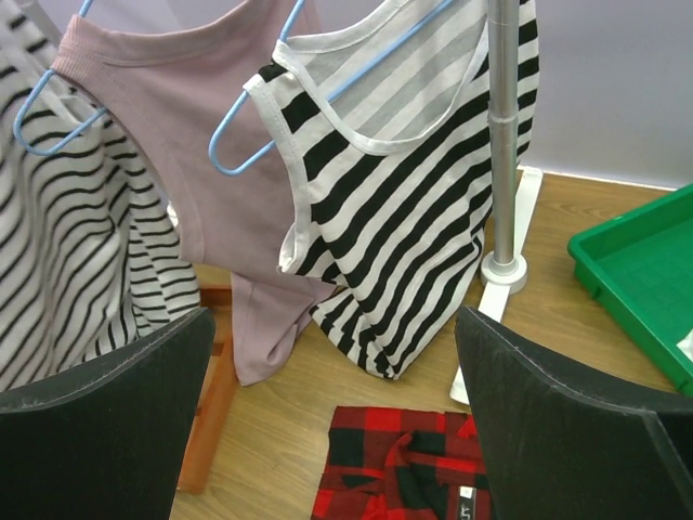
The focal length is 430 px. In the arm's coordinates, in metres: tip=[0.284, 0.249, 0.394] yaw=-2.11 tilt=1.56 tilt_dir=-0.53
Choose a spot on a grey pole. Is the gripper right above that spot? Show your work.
Grey pole: at (504, 206)
Where the gripper would land: (430, 502)
Offset right in the image: about 0.122 m
Offset up in the image: about 0.254 m
Image right, in the arm's axes = (cos(yaw), sin(yaw)) = (cos(-2.11), sin(-2.11)) = (-0.513, -0.858)
Image up, in the arm's axes = (-sin(yaw), cos(yaw)) = (0.858, -0.513)
Move = offset right * image right + offset up * image up = 0.122 * (-0.513, -0.858) + 0.254 * (0.858, -0.513) = (0.155, -0.235) m
Target = tip + move = (0.284, 0.249) + (0.155, -0.235) = (0.439, 0.014) m
Length of the move = sqrt(0.155^2 + (-0.235)^2) = 0.282 m
Lined up (within 0.02 m)? 0.282 >= 0.02, so no
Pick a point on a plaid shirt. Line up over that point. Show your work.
Plaid shirt: at (401, 465)
Where the gripper would land: (430, 502)
Offset right in the image: about -0.025 m
Offset up in the image: about 0.032 m
Image right, in the arm's axes = (cos(yaw), sin(yaw)) = (cos(-2.11), sin(-2.11)) = (-0.513, -0.858)
Image up, in the arm's axes = (-sin(yaw), cos(yaw)) = (0.858, -0.513)
Move = offset right * image right + offset up * image up = -0.025 * (-0.513, -0.858) + 0.032 * (0.858, -0.513) = (0.040, 0.005) m
Target = tip + move = (0.284, 0.249) + (0.040, 0.005) = (0.324, 0.254) m
Length of the move = sqrt(0.040^2 + 0.005^2) = 0.040 m
Lined up to begin with (within 0.02 m)? 0.040 >= 0.02, so no
